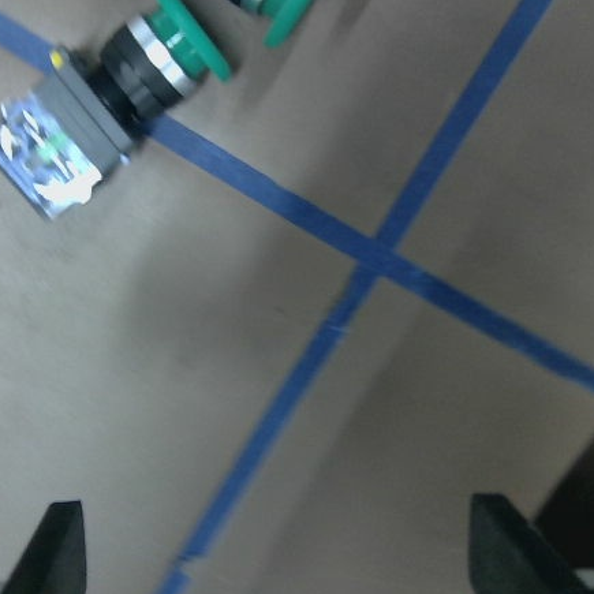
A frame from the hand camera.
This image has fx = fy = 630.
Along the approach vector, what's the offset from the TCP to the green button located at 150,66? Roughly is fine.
7 cm ahead.

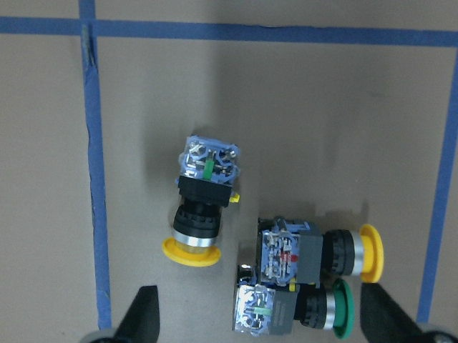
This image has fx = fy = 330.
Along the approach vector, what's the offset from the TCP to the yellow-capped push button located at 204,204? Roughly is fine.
5 cm ahead.

